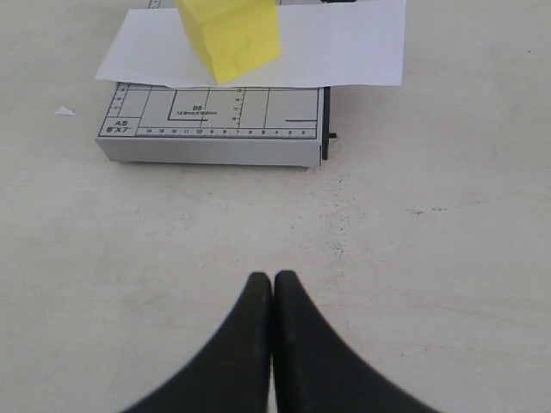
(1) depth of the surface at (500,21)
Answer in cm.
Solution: That's 41.2 cm.
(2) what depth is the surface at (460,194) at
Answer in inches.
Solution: Roughly 12.5 in.
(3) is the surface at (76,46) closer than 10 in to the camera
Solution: no
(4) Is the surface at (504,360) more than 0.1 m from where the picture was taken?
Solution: yes
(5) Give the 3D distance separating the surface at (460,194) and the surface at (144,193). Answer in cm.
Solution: approx 24.7 cm
